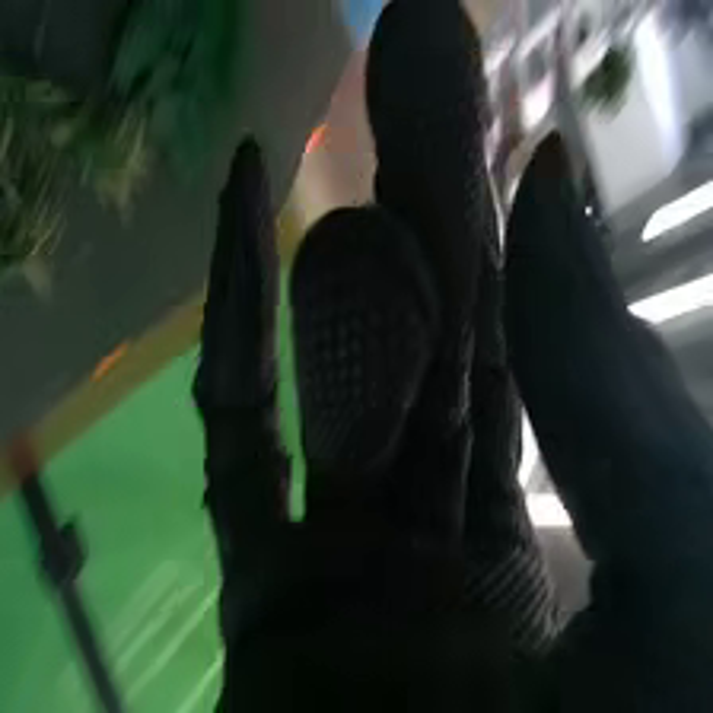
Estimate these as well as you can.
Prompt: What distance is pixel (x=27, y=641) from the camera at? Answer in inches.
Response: around 36.0 inches

